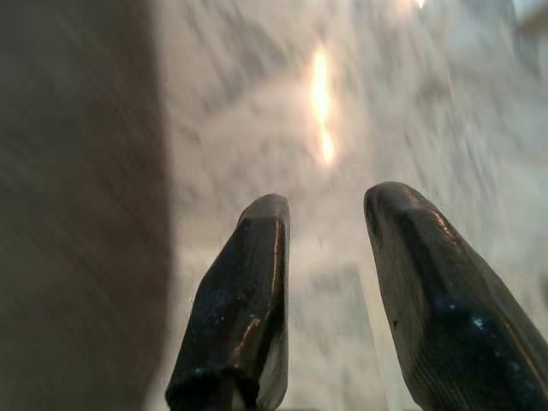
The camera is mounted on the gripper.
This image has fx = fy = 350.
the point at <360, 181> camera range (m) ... 0.788
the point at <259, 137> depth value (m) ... 0.741
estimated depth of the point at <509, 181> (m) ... 0.920
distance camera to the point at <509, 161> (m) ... 0.936
